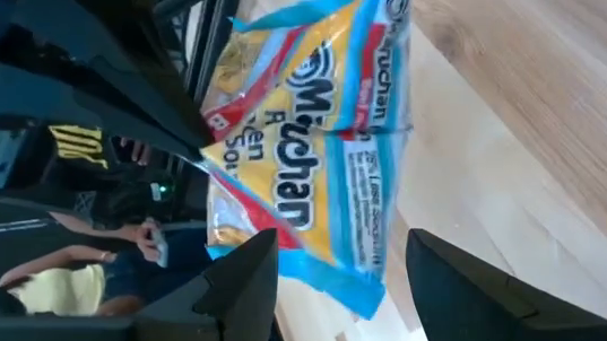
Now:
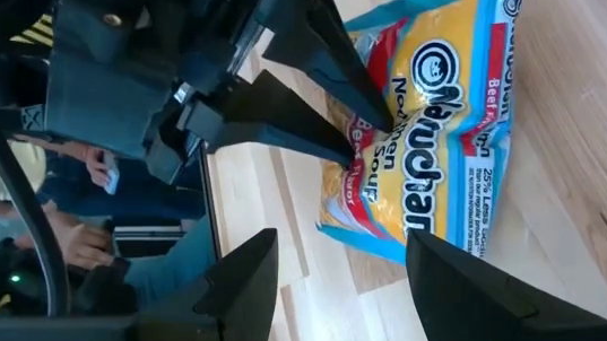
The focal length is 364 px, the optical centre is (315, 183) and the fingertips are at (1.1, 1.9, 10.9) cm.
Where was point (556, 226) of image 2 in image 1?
[582, 234]
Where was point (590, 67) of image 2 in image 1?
[571, 77]
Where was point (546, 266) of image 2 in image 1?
[583, 275]
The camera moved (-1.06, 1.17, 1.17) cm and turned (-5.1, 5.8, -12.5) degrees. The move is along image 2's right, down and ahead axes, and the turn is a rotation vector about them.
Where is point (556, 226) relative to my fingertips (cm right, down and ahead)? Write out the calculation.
Same point in image 1: (582, 234)
Lens distortion: small
With the camera's turn undone = (582, 234) rotated by (5.1, -5.8, 12.5) degrees = (514, 248)
Disparity in x = 514 − 556 = -42 px
Pixels from centre = 514 − 315 = 199 px
Depth = (focal length × move right − pixels from centre × move ahead) / disparity = (364 × (-1.06) − 199 × 1.17) / (-42) = (-385.84 − 232.83) / (-42) = -618.67 / (-42) = 14.7 cm
Right of the camera ≈ 9.9 cm
Down from the camera ≈ 1.8 cm
Offset = (right, down, depth) − fingertips = (9.9, 1.8, 14.7) − (1.1, 1.9, 10.9) = (8.8, -0.1, 3.8) cm
Would the fingertips close on that exact spot? no
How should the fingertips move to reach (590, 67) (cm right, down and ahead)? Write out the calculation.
Same point in image 1: (571, 77)
Lens distortion: small
With the camera's turn undone = (571, 77) rotated by (5.1, -5.8, 12.5) degrees = (544, 102)
Disparity in x = 544 − 590 = -46 px
Pixels from centre = 544 − 315 = 229 px
Depth = (focal length × move right − pixels from centre × move ahead) / disparity = (364 × (-1.06) − 229 × 1.17) / (-46) = (-385.84 − 267.93) / (-46) = -653.77 / (-46) = 14.2 cm
Right of the camera ≈ 10.9 cm
Down from the camera ≈ -4.6 cm
Offset = (right, down, depth) − fingertips = (10.9, -4.6, 14.2) − (1.1, 1.9, 10.9) = (9.8, -6.5, 3.3) cm
Would the fingertips close on that exact spot? no
